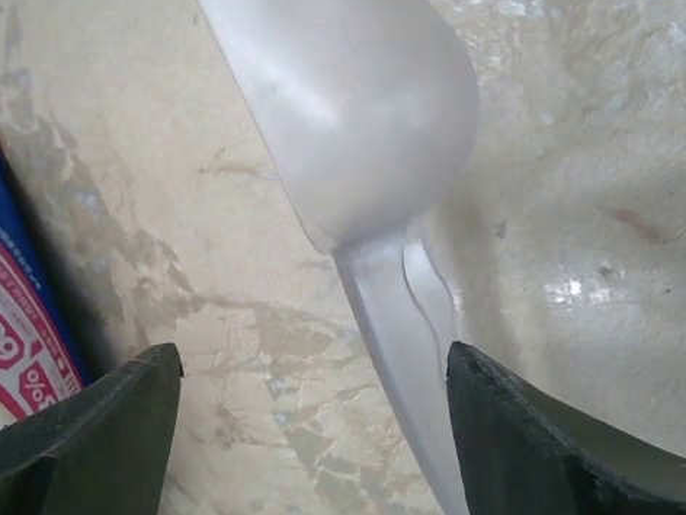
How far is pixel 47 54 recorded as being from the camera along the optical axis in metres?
0.29

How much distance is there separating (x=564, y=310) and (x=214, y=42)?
147 millimetres

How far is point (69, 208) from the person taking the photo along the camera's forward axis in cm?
32.8

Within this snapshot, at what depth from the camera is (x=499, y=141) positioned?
17.2cm

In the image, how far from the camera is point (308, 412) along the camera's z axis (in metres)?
0.26

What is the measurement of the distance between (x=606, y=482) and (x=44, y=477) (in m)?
0.07

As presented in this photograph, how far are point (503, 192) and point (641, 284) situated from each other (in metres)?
0.04

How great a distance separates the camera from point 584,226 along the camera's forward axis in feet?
0.55

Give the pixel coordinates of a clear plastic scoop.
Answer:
(340, 85)

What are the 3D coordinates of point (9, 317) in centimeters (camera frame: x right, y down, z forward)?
(-17.4, 3.1, 31.8)

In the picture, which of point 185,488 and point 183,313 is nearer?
point 183,313

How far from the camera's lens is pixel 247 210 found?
0.24 metres

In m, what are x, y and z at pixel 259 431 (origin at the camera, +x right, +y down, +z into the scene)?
(-0.040, 0.082, 0.292)

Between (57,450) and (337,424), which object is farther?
(337,424)

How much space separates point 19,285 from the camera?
1.081ft

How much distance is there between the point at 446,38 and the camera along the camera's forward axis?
163mm

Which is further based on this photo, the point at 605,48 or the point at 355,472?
the point at 355,472
